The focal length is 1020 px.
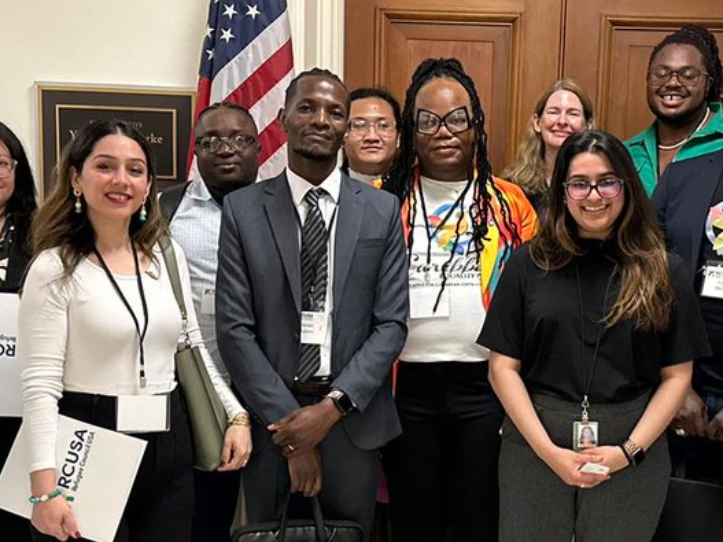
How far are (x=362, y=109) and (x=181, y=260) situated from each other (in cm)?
81

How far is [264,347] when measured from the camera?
2.69 meters

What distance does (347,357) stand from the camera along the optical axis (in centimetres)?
268

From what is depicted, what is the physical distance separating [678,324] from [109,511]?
135 centimetres

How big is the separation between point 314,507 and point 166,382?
54 centimetres

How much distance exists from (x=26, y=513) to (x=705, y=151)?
6.96 ft

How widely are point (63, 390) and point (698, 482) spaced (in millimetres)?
1581

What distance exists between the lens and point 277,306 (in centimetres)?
267

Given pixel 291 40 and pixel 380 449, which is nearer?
pixel 380 449

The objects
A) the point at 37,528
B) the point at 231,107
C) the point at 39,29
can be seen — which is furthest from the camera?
the point at 39,29

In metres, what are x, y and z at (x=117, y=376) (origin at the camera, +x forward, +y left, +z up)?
(2.29, 0.53, -0.23)

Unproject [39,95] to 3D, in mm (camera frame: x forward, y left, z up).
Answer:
(3932, 1164, 633)

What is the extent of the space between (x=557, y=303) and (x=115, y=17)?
2274mm

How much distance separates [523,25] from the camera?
161 inches

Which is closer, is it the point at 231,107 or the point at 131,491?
the point at 131,491

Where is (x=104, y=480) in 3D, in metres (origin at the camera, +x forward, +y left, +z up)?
(2.25, 0.55, -0.46)

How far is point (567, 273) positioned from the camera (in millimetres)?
2397

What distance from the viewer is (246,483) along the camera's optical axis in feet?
8.95

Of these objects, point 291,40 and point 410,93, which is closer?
point 410,93

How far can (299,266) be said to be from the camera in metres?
2.68

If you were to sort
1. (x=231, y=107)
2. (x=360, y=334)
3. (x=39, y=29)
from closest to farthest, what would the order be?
(x=360, y=334), (x=231, y=107), (x=39, y=29)

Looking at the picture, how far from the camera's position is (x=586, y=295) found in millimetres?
2366

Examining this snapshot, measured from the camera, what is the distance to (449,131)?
9.37ft
